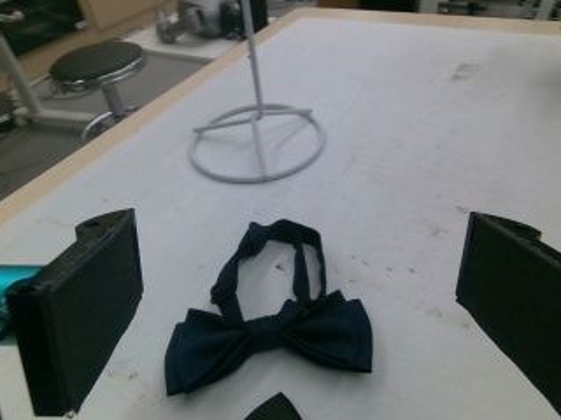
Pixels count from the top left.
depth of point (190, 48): 231.3 centimeters
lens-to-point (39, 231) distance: 30.9 centimeters
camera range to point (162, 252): 28.2 centimeters
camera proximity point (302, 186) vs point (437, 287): Point (437, 287)
